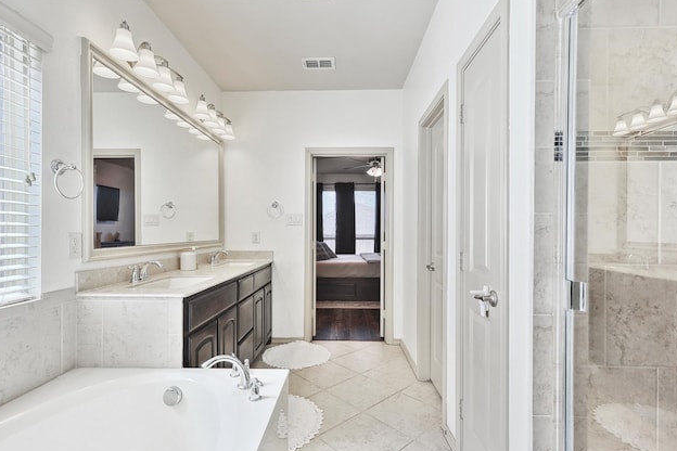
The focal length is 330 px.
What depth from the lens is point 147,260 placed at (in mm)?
2257

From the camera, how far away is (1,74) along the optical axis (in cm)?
129

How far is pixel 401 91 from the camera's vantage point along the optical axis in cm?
357

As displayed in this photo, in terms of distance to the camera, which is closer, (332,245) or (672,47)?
(672,47)

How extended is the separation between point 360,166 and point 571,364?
6071mm

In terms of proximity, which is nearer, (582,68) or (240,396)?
(582,68)

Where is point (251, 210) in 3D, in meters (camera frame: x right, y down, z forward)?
(-0.94, -0.16, 3.59)

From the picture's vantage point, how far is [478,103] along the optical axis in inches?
60.6

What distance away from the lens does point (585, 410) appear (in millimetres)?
1018

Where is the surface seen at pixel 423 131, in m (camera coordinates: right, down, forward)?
(0.68, -0.75, 2.67)

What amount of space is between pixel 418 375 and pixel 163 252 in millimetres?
2199

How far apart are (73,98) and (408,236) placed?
263 cm

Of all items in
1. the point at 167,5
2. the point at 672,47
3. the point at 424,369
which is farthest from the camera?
the point at 424,369

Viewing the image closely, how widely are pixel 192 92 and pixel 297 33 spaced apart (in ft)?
3.60

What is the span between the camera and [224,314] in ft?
7.21

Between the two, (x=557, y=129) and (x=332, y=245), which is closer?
(x=557, y=129)

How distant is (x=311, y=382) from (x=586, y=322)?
2079 millimetres

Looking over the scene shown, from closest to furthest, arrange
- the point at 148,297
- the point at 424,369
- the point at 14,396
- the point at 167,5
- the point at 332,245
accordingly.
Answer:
the point at 14,396, the point at 148,297, the point at 167,5, the point at 424,369, the point at 332,245

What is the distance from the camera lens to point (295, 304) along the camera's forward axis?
355 centimetres

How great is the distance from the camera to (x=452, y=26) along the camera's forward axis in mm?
1898

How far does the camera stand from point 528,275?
107 centimetres

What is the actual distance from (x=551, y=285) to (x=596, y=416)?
40 cm

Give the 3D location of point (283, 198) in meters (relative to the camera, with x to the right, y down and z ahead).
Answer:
(-0.59, -0.28, 3.57)
